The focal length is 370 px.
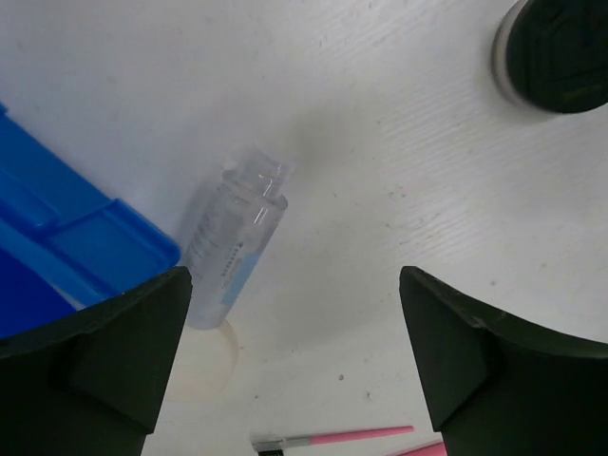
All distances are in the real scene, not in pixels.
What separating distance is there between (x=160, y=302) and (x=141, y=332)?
0.048 ft

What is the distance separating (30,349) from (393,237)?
0.649 feet

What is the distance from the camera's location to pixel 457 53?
19.3 centimetres

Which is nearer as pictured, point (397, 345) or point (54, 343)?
point (54, 343)

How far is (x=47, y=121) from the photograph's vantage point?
22.1 cm

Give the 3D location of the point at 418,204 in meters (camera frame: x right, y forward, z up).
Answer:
(0.068, 0.226, 0.017)

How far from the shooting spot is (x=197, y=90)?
209 mm

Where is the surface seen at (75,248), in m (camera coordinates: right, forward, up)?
(-0.113, 0.181, -0.007)

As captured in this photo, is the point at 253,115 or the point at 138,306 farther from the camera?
the point at 253,115

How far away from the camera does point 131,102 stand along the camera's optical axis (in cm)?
21.3

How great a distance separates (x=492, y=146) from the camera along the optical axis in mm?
210

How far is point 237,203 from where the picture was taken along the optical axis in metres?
0.206

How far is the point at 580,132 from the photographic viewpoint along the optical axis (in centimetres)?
20.4

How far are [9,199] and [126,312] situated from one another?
0.385ft

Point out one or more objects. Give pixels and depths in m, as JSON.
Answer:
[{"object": "white puff", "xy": [204, 359], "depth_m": 0.281}]

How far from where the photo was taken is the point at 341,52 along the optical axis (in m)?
0.197

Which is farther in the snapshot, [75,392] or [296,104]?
[296,104]

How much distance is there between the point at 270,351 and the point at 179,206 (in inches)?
4.88
